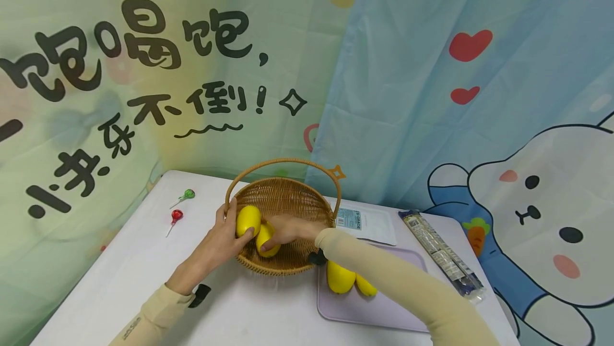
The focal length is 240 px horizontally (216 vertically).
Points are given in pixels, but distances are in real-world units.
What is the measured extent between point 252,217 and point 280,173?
25.7cm

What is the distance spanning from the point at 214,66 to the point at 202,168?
1.168 ft

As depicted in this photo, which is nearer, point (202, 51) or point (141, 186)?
point (202, 51)

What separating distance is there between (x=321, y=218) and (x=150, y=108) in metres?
0.52

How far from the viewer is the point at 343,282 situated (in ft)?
1.78

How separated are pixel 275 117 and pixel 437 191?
1.918 feet

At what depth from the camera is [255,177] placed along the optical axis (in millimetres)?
783

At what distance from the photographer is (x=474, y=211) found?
0.74 metres

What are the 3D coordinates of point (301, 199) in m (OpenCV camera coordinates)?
(0.009, 0.083, 0.679)

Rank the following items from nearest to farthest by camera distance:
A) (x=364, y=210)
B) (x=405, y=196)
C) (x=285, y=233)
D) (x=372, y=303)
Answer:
1. (x=285, y=233)
2. (x=372, y=303)
3. (x=364, y=210)
4. (x=405, y=196)

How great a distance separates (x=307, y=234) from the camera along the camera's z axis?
1.457 feet

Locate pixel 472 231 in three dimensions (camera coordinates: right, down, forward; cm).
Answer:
(56.6, 21.1, 77.1)

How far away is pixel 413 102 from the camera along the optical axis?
0.53 m

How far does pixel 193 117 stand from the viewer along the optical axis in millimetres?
639

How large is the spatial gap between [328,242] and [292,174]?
1.369ft

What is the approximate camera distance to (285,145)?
71.4cm

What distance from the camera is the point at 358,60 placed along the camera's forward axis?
50.1 cm

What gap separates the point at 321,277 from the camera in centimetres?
57.3

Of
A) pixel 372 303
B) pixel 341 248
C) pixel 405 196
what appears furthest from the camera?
pixel 405 196

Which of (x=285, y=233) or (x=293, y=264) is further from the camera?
(x=293, y=264)

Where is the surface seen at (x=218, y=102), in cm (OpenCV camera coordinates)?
(-21.5, -21.2, 63.4)

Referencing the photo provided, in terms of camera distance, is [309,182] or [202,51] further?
[309,182]

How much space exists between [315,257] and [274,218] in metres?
0.12
